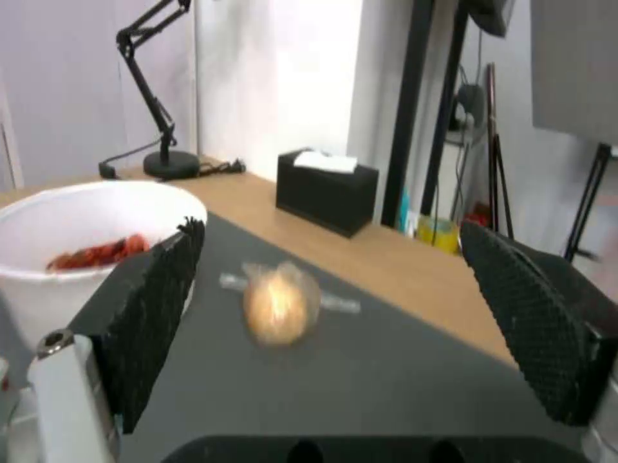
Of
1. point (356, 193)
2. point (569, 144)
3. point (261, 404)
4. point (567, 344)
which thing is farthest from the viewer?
point (569, 144)

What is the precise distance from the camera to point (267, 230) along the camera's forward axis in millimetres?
641

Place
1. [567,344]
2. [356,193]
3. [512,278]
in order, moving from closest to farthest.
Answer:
[567,344]
[512,278]
[356,193]

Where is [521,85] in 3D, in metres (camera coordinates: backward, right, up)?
(-2.249, 1.532, 0.790)

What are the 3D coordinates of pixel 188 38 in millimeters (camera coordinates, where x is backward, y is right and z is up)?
(-915, -358, 423)

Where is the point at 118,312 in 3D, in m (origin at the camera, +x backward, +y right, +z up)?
(-0.078, -0.048, -0.016)

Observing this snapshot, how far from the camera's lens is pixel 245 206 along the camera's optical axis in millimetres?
729

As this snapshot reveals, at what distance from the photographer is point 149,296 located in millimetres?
90

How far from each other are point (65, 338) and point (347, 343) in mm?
365

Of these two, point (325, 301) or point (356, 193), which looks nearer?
point (325, 301)

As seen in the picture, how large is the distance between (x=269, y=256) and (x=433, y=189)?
974mm

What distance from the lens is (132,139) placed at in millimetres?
1115

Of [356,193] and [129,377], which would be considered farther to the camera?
[356,193]

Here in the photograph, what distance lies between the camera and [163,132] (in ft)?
2.662

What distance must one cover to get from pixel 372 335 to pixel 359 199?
26.9cm

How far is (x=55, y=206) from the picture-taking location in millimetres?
417

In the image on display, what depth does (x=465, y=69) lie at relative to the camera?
92.57 inches

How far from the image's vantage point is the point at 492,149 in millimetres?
2287

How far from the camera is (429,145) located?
4.432ft

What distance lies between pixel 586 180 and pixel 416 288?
7.858 feet

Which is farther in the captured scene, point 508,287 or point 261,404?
point 261,404

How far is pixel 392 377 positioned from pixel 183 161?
696 mm

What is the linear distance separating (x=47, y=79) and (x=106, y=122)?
182 millimetres
